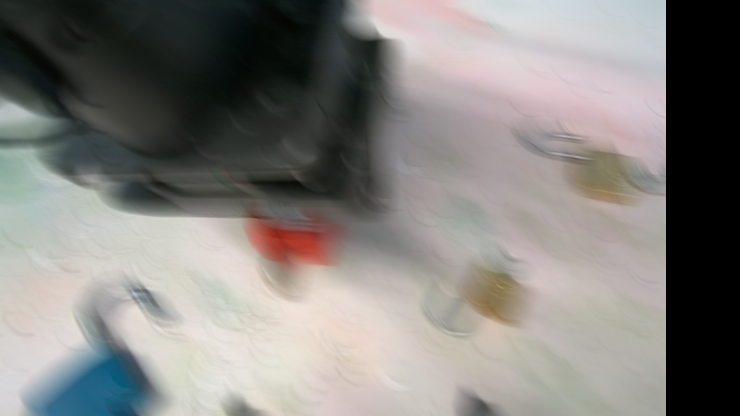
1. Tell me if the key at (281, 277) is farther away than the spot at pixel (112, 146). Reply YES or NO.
YES.
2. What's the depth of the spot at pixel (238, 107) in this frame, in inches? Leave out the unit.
4.3
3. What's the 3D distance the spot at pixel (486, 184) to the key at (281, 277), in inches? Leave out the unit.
5.5
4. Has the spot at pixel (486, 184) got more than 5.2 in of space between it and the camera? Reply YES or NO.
YES.
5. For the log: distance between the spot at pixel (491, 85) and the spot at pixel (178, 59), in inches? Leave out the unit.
11.3
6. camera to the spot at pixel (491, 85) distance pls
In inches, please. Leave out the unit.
12.4
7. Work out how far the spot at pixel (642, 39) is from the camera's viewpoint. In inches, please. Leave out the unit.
13.1
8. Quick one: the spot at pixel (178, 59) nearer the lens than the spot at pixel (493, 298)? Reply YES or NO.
YES.
